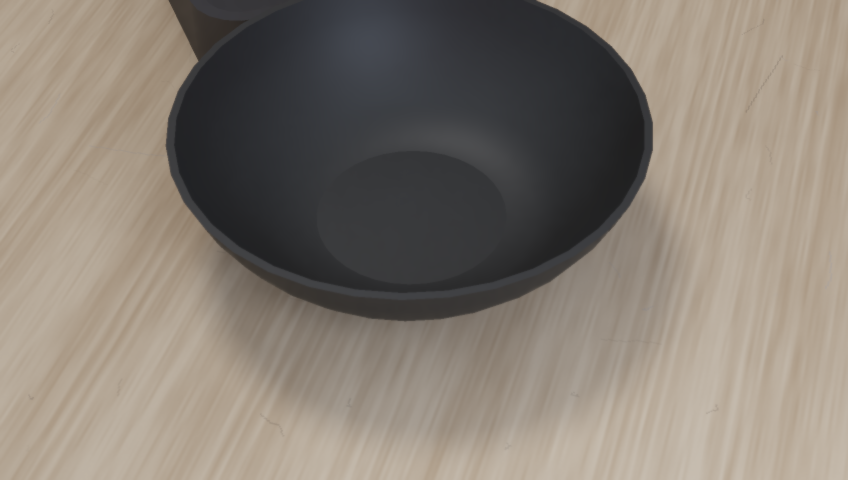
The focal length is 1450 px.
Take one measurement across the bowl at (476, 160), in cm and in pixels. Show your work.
Physical size ≈ 16.8 cm
Edge pixels: (168, 160), (649, 160)
Size in the image = 649 - 168 = 481 px
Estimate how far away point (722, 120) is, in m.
0.599
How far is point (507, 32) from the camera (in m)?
0.579
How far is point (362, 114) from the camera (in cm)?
58.7
